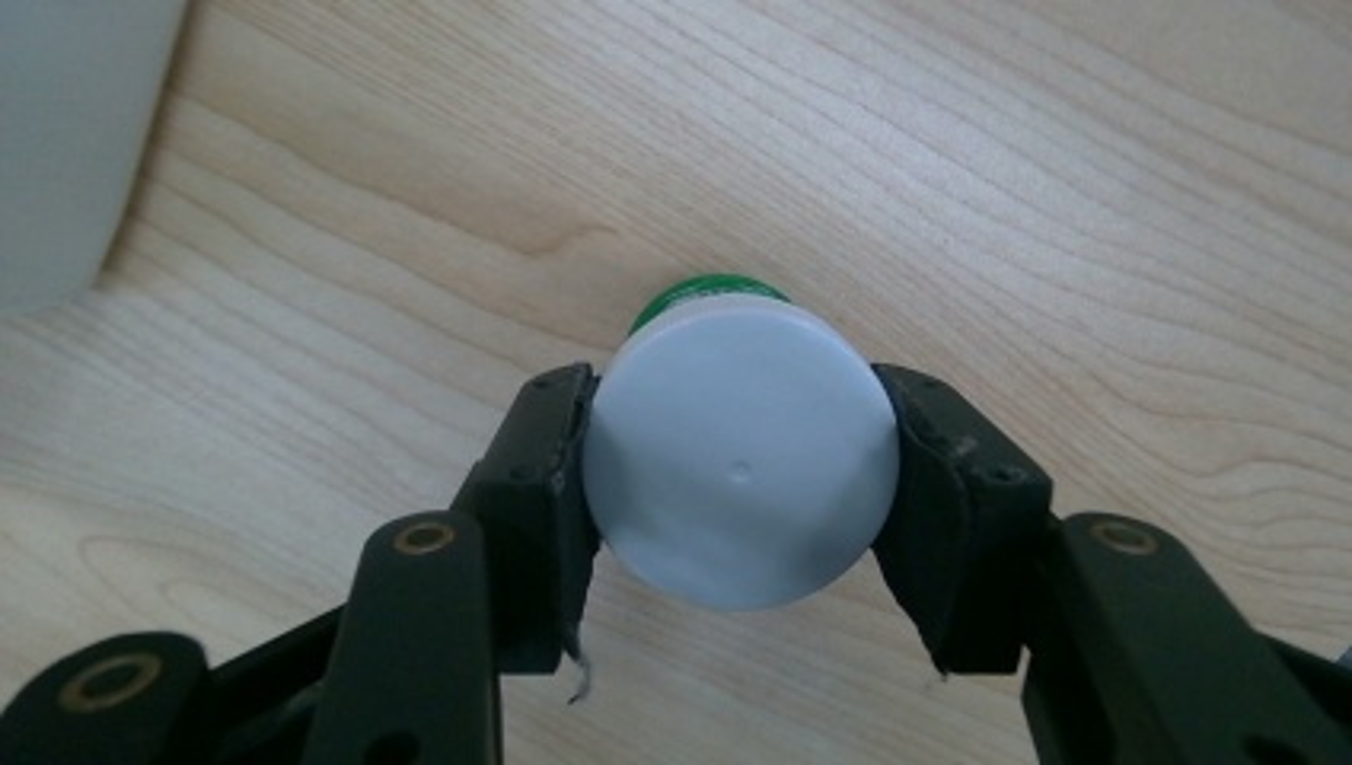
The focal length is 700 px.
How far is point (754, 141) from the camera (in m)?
0.139
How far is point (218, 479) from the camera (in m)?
0.161
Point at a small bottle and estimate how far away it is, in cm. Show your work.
Location: (738, 451)
Edges: (609, 367), (869, 541)
Size in the image = √((869 - 609)² + (541 - 367)²) = 313 px
Real size ≈ 3.9 cm
Depth = focal length · real size / size in the image = 700 · 3.9 / 313 = 8.7 cm
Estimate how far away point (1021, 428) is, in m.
0.151
